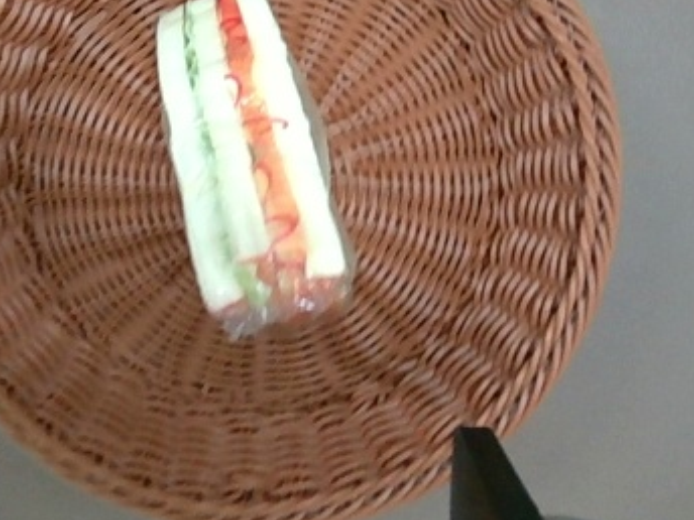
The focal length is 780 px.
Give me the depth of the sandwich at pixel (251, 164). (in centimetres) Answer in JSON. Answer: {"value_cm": 25.6}
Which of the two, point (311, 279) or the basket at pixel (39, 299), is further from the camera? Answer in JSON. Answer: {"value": "basket at pixel (39, 299)"}
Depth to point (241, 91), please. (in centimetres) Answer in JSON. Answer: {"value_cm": 27.0}
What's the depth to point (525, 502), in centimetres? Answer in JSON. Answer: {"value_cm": 12.5}
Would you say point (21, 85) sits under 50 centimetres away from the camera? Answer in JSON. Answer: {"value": true}
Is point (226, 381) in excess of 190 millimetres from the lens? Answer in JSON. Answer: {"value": true}
